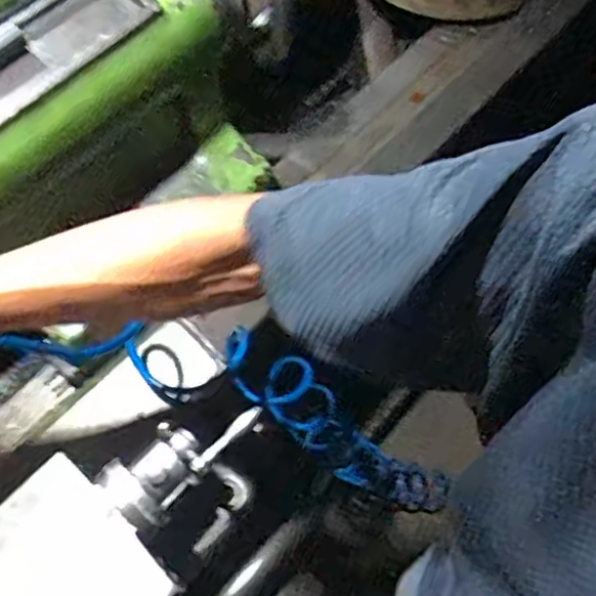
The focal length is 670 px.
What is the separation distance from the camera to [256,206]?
402 mm

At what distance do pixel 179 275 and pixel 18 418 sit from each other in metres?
0.39

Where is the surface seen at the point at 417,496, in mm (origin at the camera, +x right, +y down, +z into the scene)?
(224, 373, 1336)

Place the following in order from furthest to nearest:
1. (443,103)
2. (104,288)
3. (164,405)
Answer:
(443,103) > (164,405) > (104,288)

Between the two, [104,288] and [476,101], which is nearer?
[104,288]

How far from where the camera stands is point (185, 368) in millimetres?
686

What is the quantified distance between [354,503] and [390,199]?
112.0cm

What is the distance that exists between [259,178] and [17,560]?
1.392 ft

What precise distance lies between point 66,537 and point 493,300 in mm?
382

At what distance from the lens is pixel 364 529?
1364 millimetres

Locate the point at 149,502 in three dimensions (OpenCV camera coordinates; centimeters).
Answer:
(-11.3, 15.3, 52.0)

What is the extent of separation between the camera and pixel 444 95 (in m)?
0.86

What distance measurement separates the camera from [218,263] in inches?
16.17

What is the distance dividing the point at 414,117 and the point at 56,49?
1.620 ft

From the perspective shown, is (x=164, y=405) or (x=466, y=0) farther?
(x=466, y=0)

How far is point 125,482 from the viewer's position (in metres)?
0.52

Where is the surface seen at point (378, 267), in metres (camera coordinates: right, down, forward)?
(0.038, -0.015, 0.322)

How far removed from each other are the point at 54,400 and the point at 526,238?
57.8cm

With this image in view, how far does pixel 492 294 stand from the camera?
0.961ft

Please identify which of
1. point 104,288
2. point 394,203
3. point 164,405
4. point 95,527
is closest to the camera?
point 394,203

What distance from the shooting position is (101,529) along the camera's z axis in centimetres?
51.5

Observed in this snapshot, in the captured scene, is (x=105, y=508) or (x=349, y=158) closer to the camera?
(x=105, y=508)

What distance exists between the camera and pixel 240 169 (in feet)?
2.38
